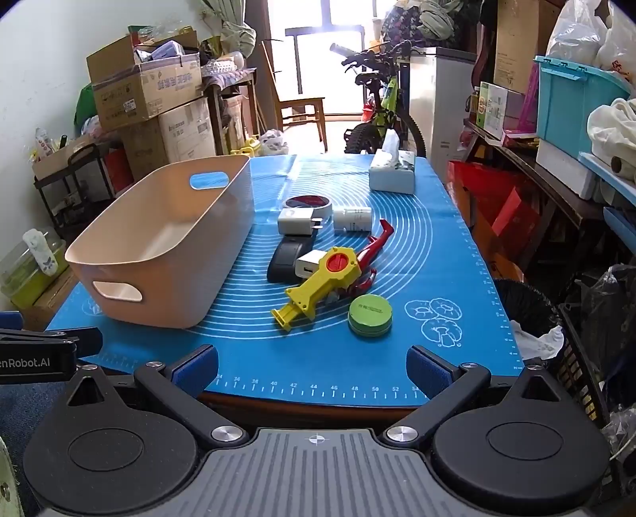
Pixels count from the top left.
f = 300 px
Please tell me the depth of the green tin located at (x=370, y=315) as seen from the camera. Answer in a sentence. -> The depth at the green tin located at (x=370, y=315) is 313 mm.
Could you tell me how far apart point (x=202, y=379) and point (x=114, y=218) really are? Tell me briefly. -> As the crow flies, point (x=202, y=379) to point (x=114, y=218) is 405 mm.
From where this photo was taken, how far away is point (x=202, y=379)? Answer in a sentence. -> The estimated depth of point (x=202, y=379) from the camera is 110 mm.
